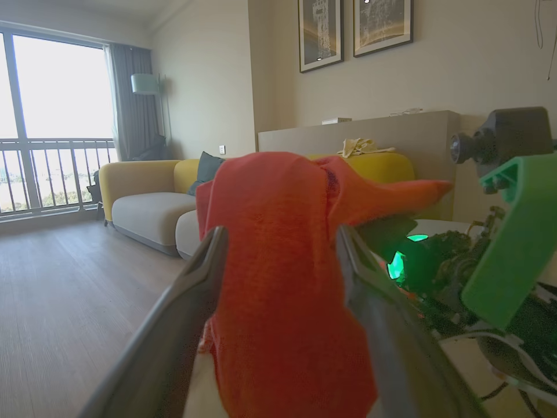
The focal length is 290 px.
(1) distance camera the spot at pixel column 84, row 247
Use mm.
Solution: 2241mm.
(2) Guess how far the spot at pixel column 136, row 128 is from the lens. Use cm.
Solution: 332.2cm.
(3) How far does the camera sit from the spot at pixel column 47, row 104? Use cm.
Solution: 285.9cm.
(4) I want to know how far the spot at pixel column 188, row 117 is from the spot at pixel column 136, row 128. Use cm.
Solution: 74.8cm.
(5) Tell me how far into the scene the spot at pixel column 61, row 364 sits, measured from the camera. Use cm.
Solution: 98.9cm.
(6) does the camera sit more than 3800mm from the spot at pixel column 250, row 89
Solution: No.
